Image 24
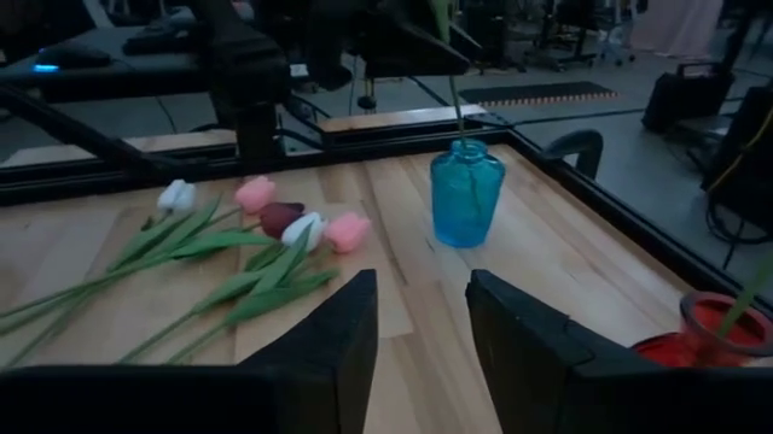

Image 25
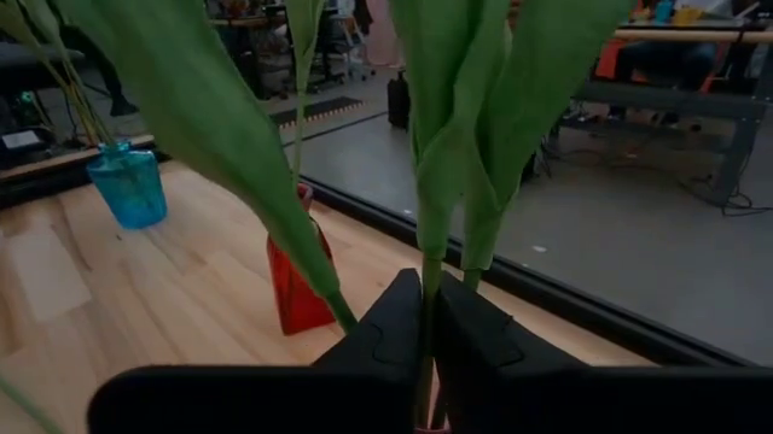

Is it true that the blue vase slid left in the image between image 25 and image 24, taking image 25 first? no
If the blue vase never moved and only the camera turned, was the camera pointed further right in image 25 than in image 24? yes
